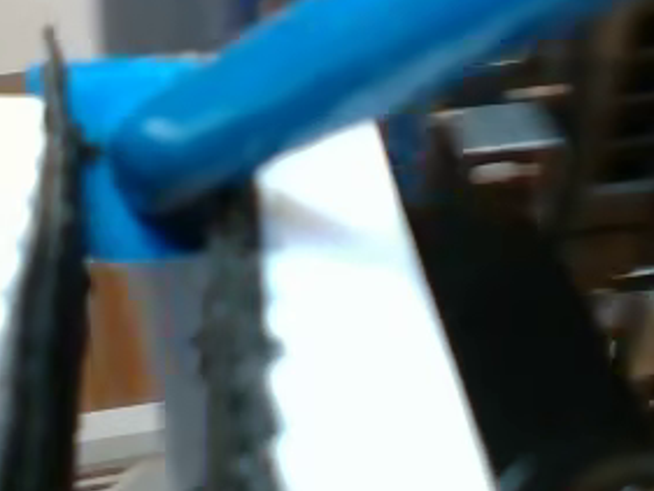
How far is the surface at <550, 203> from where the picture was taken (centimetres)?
32.0 centimetres
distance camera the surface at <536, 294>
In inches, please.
3.5 inches
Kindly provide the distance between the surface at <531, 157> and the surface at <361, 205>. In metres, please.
0.221 metres
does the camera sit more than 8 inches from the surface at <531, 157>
yes
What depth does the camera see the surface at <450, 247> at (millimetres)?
93 millimetres
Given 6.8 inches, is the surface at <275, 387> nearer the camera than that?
yes
